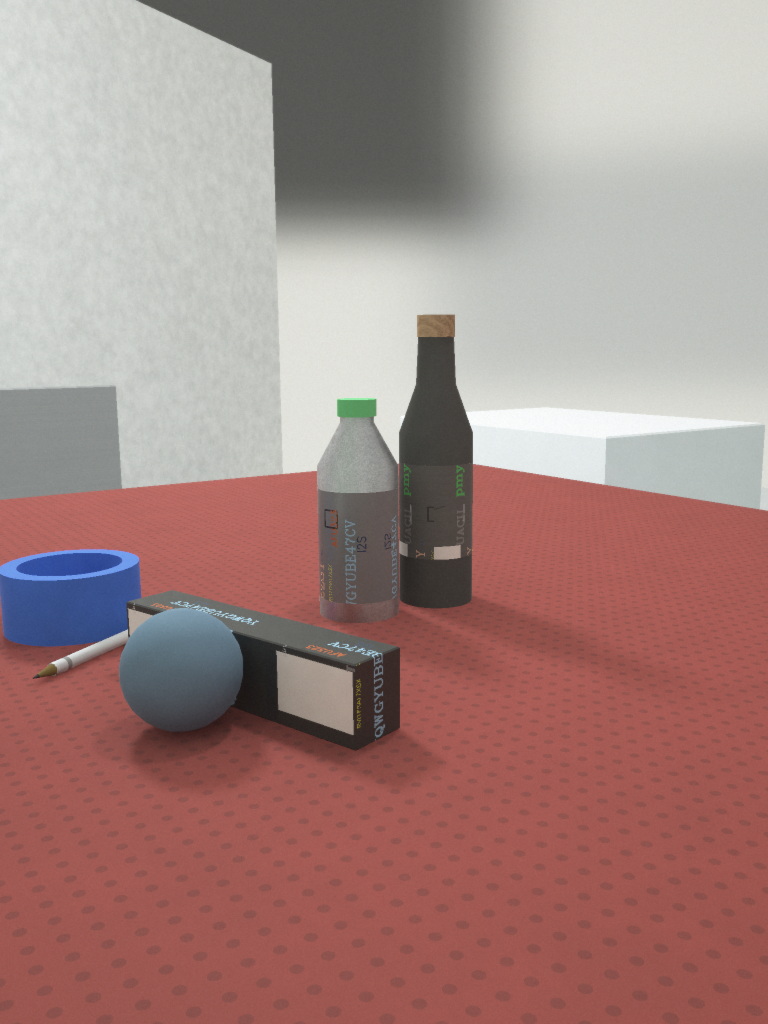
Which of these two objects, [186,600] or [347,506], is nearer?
[186,600]

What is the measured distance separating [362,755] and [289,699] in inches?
2.21

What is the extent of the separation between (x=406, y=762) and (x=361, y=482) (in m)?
0.264

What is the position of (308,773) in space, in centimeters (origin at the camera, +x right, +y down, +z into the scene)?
(-3.7, 12.9, 45.5)

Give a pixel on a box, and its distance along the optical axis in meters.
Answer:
[301,671], 0.497 meters

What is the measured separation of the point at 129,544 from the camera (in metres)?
0.991

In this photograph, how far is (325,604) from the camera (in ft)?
2.341

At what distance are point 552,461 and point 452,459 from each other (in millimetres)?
1304

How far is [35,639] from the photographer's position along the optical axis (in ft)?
2.145

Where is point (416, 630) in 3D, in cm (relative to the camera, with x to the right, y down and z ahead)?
(2.4, 8.8, 68.3)

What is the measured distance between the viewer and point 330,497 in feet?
2.271

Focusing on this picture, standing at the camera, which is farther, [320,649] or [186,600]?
[186,600]

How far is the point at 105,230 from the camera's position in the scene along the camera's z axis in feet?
14.574

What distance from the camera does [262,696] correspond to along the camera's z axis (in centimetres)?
52.0

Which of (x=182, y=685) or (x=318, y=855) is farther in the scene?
(x=182, y=685)

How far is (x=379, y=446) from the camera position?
695mm

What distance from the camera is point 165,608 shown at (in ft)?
1.888

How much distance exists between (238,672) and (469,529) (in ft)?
0.969
